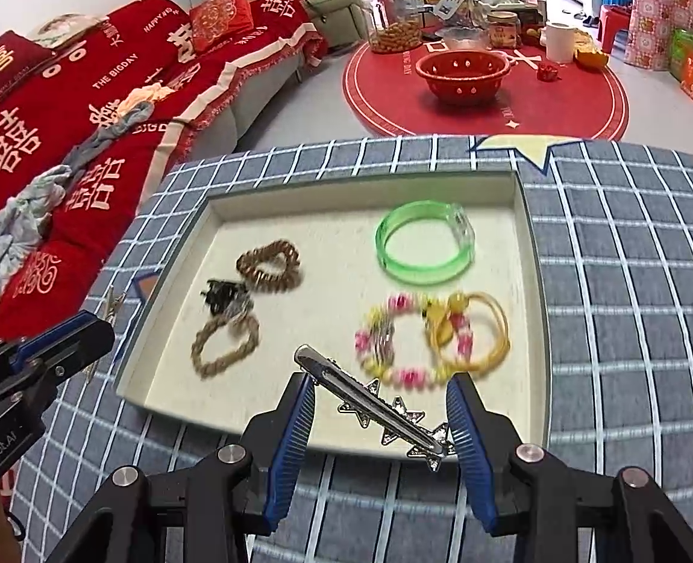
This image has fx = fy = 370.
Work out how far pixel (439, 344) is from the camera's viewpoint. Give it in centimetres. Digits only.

21.8

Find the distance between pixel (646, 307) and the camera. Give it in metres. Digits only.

0.193

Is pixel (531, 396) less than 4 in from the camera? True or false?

false

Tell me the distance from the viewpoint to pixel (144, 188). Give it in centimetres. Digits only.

92.3

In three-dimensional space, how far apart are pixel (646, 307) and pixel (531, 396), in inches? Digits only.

4.4

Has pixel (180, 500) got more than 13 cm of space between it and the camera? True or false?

false

